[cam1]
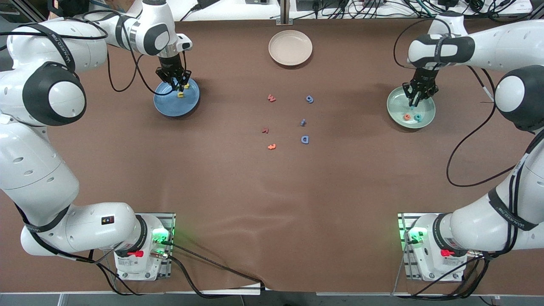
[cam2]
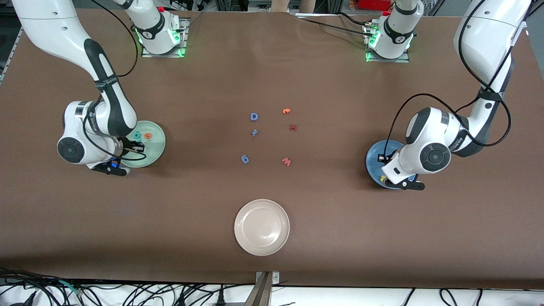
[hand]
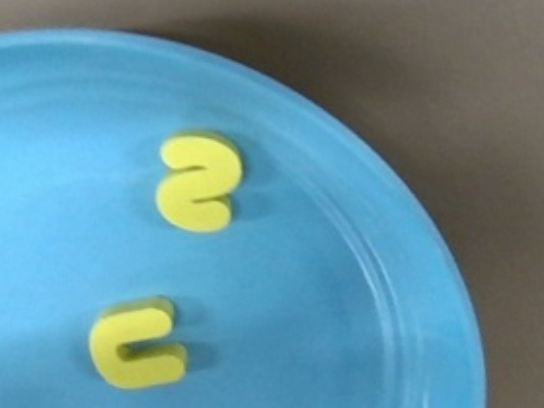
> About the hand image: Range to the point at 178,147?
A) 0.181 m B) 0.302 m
A
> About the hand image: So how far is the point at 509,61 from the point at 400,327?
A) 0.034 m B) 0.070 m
B
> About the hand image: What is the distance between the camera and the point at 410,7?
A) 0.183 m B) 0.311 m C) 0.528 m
A
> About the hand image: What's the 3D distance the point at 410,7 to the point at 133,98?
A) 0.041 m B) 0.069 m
B
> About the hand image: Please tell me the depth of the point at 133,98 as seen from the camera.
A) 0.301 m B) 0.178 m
B
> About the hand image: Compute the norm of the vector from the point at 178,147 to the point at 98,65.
0.027 m
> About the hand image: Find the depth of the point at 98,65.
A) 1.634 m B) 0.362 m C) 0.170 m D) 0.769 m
C
